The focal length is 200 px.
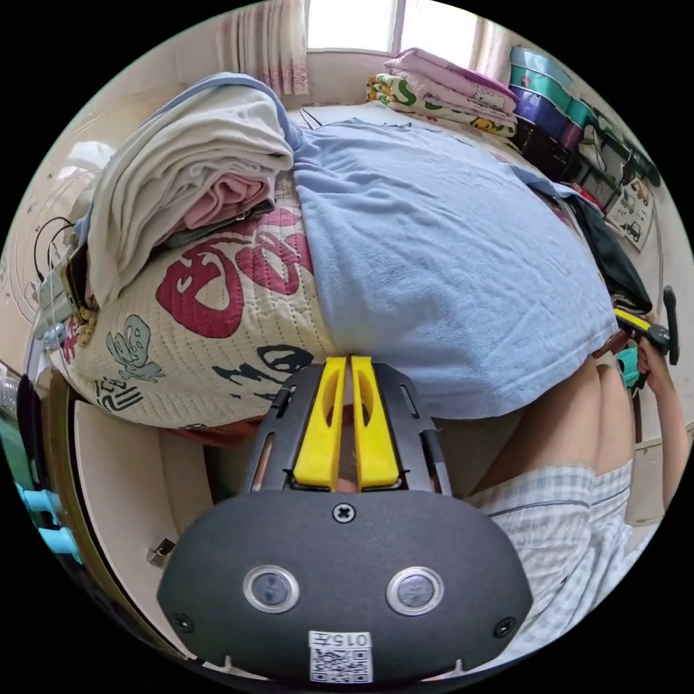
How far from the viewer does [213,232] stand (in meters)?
0.182

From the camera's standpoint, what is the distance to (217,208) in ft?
0.488

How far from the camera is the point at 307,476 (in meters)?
0.060

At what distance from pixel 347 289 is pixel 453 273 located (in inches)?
3.75

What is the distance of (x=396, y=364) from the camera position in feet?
0.527

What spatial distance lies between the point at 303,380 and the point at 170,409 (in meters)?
0.260

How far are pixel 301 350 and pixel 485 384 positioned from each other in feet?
0.491

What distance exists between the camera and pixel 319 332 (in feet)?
0.542

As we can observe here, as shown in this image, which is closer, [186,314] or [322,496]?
[322,496]

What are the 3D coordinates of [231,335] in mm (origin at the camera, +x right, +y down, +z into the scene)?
(-99, -15, 154)

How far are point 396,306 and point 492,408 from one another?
10.6 cm

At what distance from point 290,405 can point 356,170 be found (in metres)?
0.322

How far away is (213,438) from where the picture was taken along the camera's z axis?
0.322m

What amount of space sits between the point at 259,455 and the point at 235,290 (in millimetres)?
143

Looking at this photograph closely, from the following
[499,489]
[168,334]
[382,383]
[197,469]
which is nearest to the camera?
[382,383]

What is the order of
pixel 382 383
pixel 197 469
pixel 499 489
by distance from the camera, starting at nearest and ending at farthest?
pixel 382 383
pixel 499 489
pixel 197 469

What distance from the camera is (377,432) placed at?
0.076 metres

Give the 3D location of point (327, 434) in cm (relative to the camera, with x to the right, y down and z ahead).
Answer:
(-0.8, 3.1, 7.6)

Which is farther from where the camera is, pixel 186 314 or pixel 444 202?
pixel 444 202

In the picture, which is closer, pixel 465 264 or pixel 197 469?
pixel 465 264

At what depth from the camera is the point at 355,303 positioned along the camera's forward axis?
0.157 meters

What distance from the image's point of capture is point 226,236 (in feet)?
0.588

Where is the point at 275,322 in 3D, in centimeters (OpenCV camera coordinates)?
(-5.8, -2.5, 15.5)
